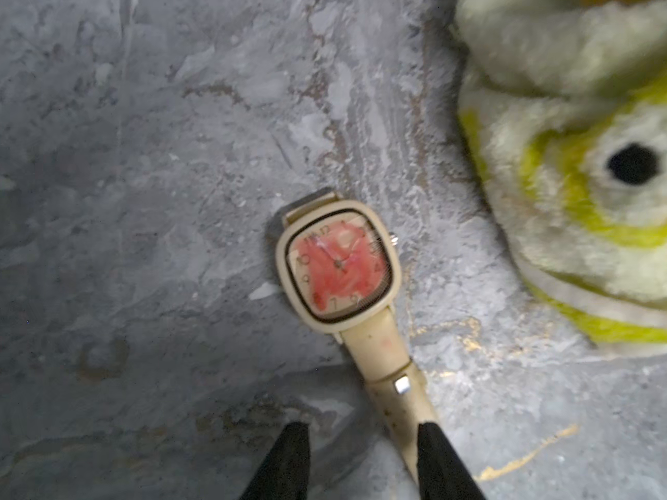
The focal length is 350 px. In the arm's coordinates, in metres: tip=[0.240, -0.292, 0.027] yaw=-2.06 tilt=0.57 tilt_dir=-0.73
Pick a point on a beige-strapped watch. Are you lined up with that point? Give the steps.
Beige-strapped watch: pixel (337, 256)
Spot straight below the gripper: (358, 418)
Offset right in the image ≈ -0.008 m
Offset up in the image ≈ 0.049 m
Image right, in the arm's axes = (cos(yaw), sin(yaw)) = (cos(-2.06), sin(-2.06)) = (-0.470, -0.883)
Image up, in the arm's axes = (-sin(yaw), cos(yaw)) = (0.883, -0.470)
Move = offset right * image right + offset up * image up = -0.008 * (-0.470, -0.883) + 0.049 * (0.883, -0.470) = (0.047, -0.016) m
Goal = tip + move = (0.240, -0.292) + (0.047, -0.016) = (0.287, -0.308) m
Length of the move = sqrt(0.047^2 + (-0.016)^2) = 0.050 m
Lined up (within 0.02 m)? 0.050 >= 0.02, so no
